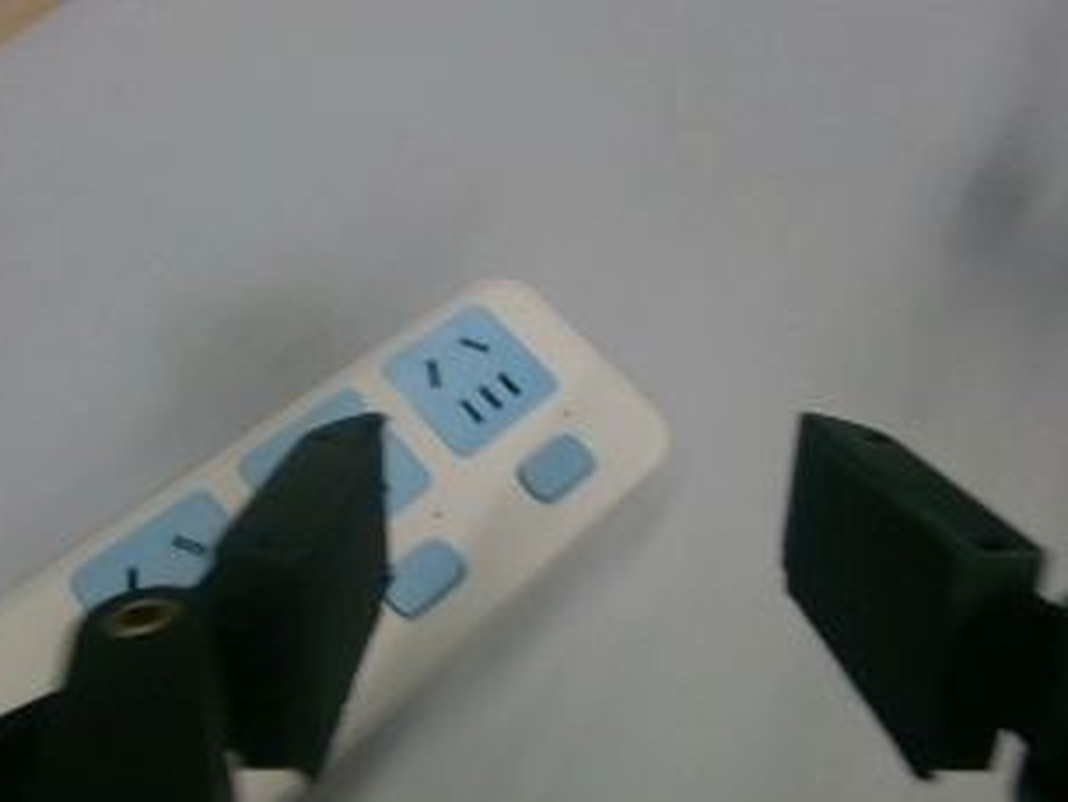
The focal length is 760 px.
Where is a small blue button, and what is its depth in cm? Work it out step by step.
Location: (562, 464)
Edges: (531, 492), (580, 443)
Apparent span = √((580 - 531)² + (492 - 443)²) = 69 px
Actual span ≈ 1.8 cm
Distance from the camera = focal length × actual span / apparent span = 760 × 1.8 / 69 = 19.8 cm
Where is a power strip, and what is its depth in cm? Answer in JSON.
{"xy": [523, 432], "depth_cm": 19.1}
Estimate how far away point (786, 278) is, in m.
0.260
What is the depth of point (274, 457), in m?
0.181
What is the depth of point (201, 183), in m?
0.251
